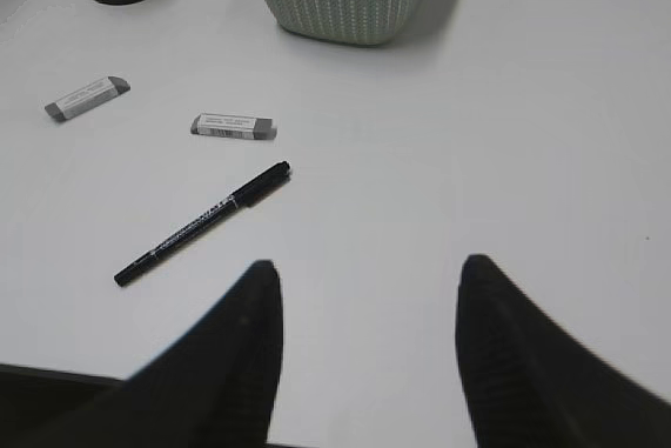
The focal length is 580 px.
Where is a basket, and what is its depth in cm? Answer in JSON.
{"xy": [374, 9], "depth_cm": 47.2}
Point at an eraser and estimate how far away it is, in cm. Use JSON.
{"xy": [209, 124], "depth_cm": 44.4}
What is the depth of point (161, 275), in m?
0.37
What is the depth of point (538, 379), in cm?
7.6
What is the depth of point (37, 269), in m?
0.38
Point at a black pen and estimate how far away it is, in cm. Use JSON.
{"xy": [262, 185], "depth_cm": 41.0}
